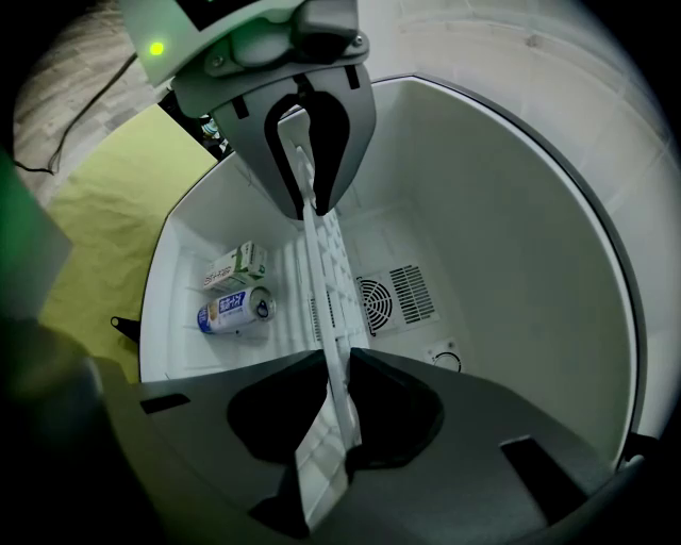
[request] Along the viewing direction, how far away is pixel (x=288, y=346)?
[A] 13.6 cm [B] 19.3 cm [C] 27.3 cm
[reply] [C] 27.3 cm
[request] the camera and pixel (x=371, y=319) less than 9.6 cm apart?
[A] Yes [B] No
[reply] [B] No
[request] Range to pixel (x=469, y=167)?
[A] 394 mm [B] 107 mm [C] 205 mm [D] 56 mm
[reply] [B] 107 mm
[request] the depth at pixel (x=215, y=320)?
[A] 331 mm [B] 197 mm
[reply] [B] 197 mm
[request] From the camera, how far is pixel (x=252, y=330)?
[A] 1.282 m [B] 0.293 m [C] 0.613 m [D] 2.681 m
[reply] [B] 0.293 m
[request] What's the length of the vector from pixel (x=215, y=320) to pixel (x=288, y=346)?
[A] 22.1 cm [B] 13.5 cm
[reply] [B] 13.5 cm
